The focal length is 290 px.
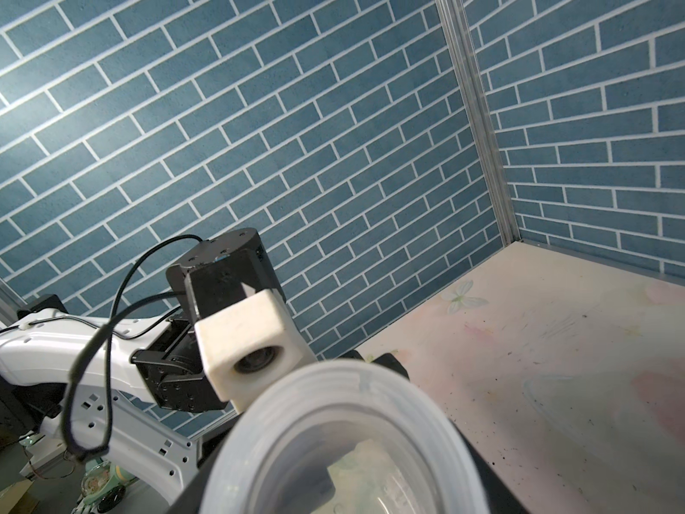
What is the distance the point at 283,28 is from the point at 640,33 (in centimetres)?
55.1

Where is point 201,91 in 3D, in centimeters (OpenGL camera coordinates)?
(-26.7, 29.3, -55.2)

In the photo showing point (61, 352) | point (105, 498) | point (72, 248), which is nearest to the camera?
point (61, 352)

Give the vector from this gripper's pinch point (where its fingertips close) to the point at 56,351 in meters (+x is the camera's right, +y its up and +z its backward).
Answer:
(-0.301, -0.039, -0.202)

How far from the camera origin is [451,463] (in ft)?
0.23

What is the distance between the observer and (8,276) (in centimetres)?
53.9

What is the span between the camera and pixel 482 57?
0.63 metres

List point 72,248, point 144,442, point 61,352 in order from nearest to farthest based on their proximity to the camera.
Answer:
point 61,352 < point 144,442 < point 72,248

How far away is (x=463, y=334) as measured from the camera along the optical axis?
57.9 centimetres

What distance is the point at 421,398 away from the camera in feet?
0.27

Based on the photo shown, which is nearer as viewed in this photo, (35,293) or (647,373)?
(647,373)

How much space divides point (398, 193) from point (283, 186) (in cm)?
27.3

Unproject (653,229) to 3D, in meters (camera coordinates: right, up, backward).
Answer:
(0.525, 0.043, -0.499)

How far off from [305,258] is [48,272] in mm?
507

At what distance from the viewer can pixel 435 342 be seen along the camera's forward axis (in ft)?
1.96

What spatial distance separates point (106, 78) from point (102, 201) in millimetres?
204

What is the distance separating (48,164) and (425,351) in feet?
2.57

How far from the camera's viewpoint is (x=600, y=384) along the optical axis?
1.303 feet

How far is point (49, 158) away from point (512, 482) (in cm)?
86.5

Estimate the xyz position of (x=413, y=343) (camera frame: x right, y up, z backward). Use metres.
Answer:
(0.154, -0.175, -0.623)

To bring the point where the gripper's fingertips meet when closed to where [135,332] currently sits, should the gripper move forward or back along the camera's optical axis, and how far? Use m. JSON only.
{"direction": "forward", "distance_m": 0.199}

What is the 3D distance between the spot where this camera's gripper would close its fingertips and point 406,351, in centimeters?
55.4

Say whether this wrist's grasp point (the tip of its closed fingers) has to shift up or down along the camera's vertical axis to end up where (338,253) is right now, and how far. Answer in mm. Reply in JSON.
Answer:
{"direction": "up", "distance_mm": 59}

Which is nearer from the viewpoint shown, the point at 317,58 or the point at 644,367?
the point at 644,367

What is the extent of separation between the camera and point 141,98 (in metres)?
0.53

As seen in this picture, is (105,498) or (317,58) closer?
(317,58)

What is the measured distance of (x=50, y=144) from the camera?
51.0 centimetres
